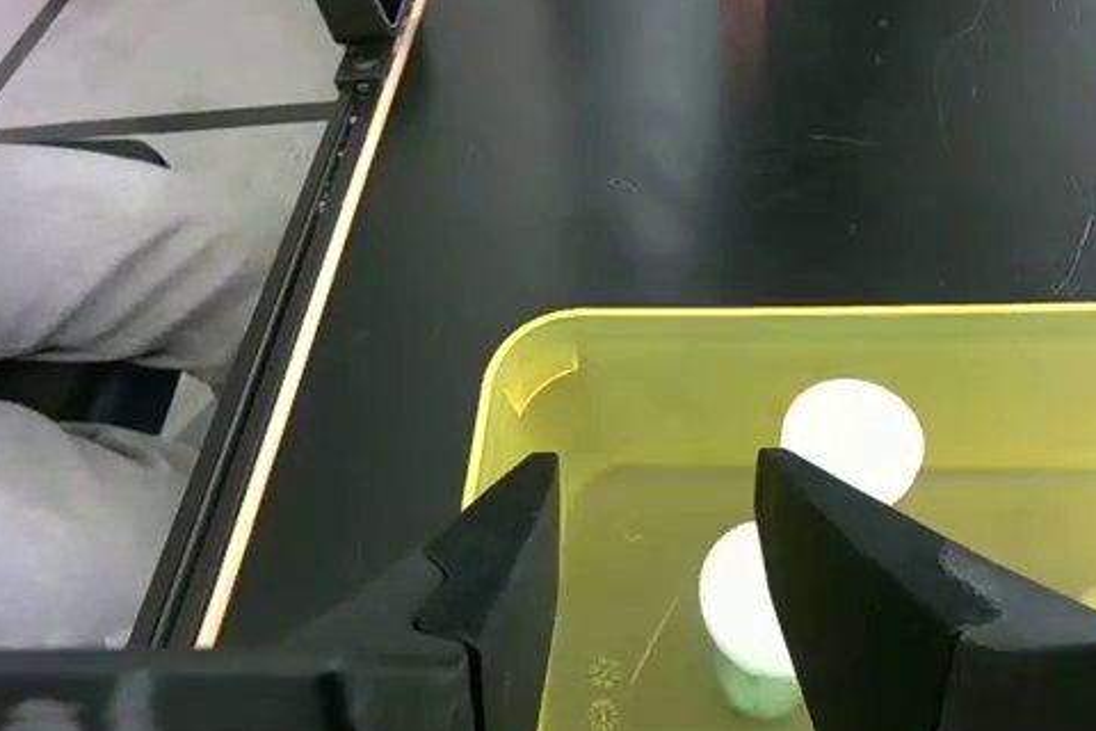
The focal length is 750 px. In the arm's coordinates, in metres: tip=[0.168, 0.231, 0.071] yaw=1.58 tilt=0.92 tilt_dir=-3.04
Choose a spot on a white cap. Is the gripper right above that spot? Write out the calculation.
White cap: pixel (852, 428)
Going straight down, the gripper lands at: (689, 620)
Gap right in the image ≈ 0.032 m
Gap up in the image ≈ 0.020 m
Image right, in the arm's axes = (cos(yaw), sin(yaw)) = (cos(1.58), sin(1.58)) = (-0.009, 1.000)
Image up, in the arm's axes = (-sin(yaw), cos(yaw)) = (-1.000, -0.009)
Move = gap right × image right + gap up × image up = 0.032 × (-0.009, 1.000) + 0.020 × (-1.000, -0.009) = (-0.020, 0.032) m
New position = tip + move = (0.168, 0.231) + (-0.020, 0.032) = (0.148, 0.263) m
Distance to move = √((-0.020)² + 0.032²) = 0.038 m
Lined up (within 0.02 m)? 0.038 ≥ 0.02, so no
